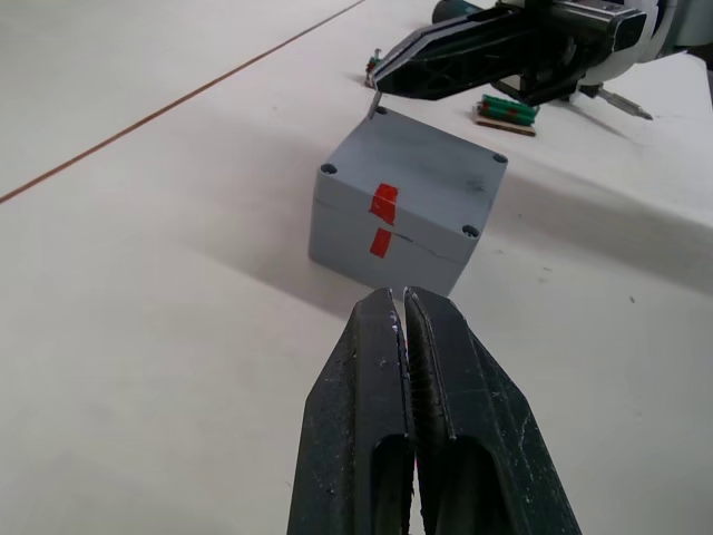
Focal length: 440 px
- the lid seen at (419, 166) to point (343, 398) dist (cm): 15.7
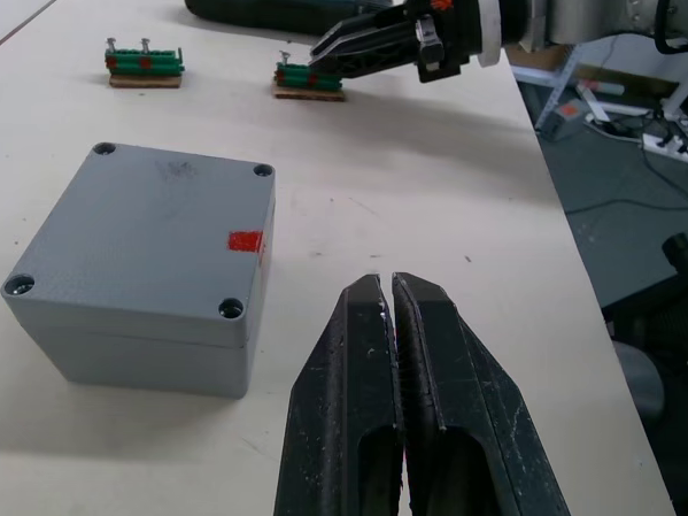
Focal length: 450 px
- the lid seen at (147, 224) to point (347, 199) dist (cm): 12.7
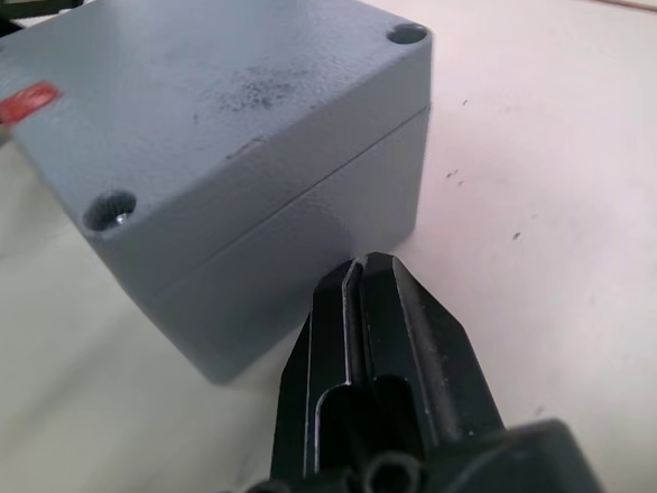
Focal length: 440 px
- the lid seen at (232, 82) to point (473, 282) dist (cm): 7.3
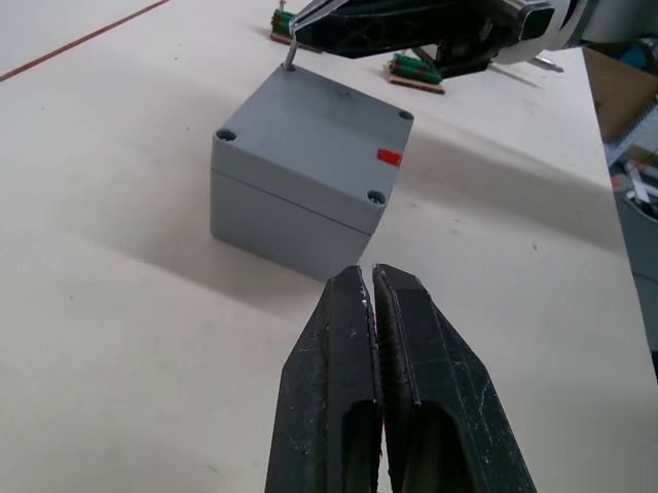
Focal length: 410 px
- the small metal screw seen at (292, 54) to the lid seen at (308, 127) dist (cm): 4.8
